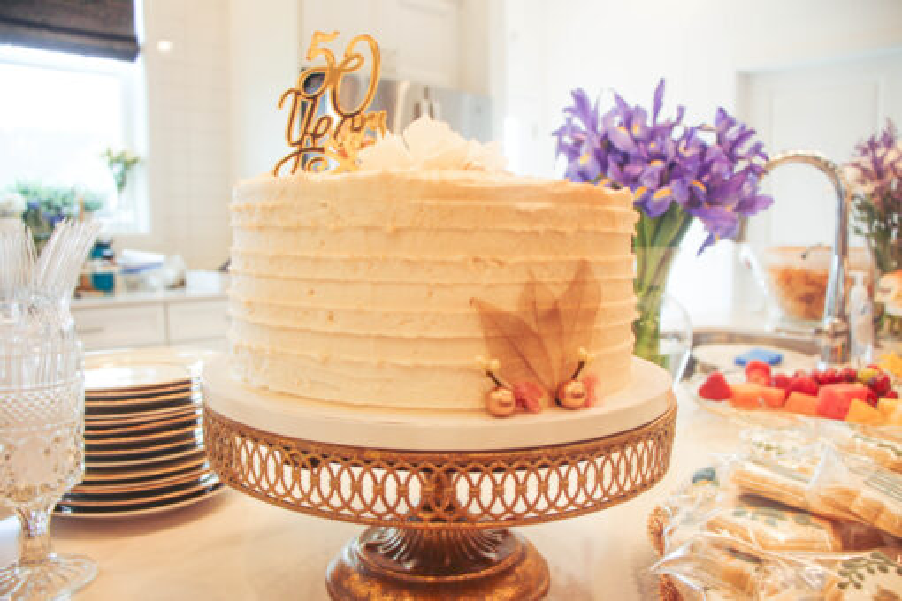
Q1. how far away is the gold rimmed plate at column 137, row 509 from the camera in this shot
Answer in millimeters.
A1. Roughly 800 mm from the viewpoint.

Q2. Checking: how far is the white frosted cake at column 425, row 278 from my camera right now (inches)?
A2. Around 26.0 in.

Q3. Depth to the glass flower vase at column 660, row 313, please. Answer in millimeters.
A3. Approximately 1077 mm.

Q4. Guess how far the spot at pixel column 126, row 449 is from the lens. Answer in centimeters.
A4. Estimated at 81.5 cm.

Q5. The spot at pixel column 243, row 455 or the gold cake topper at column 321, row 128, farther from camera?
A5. The gold cake topper at column 321, row 128, by depth.

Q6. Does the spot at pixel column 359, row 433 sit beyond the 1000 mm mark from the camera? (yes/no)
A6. no

